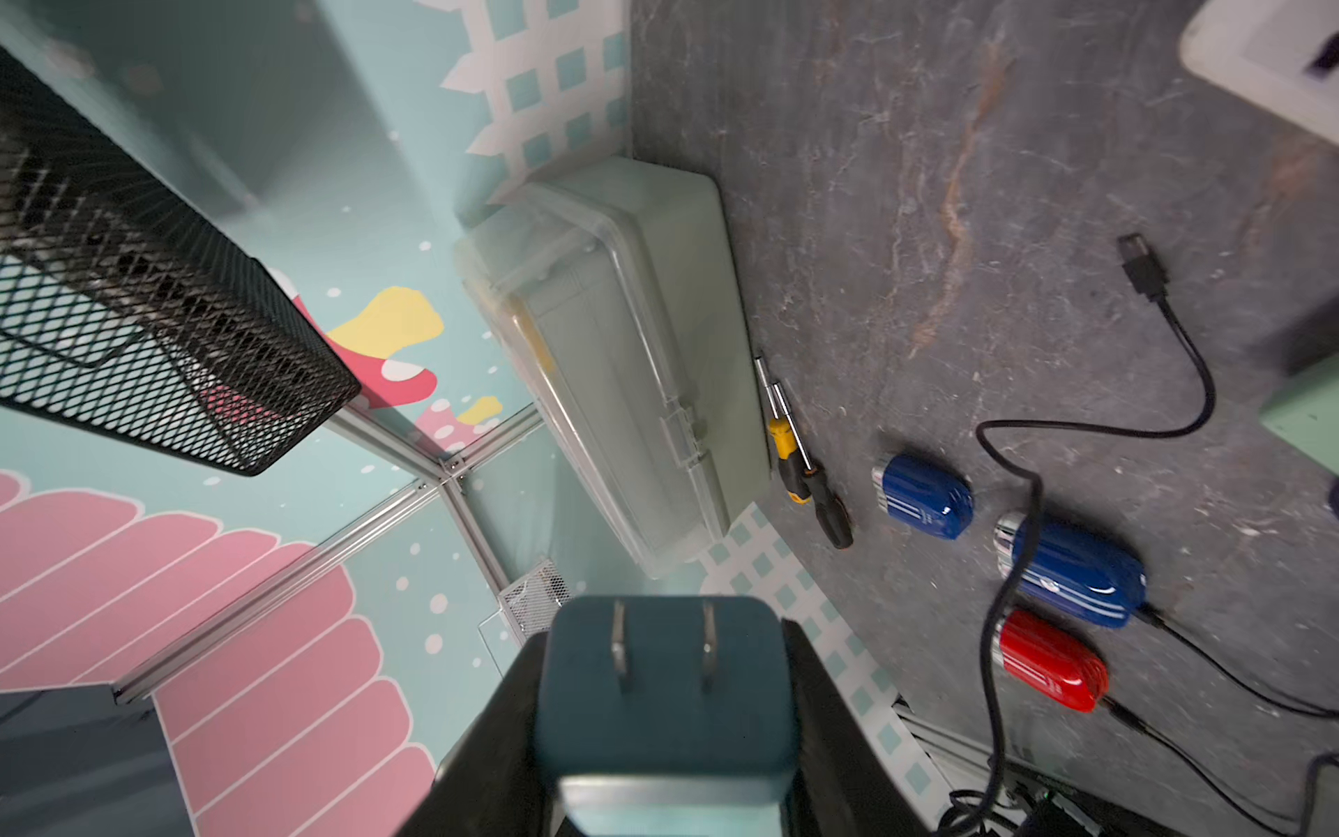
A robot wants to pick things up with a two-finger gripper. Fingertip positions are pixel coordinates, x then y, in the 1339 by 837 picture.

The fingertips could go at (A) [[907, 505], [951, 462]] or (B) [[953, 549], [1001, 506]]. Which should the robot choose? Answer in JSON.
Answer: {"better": "A", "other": "slips"}

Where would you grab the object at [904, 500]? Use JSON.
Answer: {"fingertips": [[884, 442], [975, 532]]}

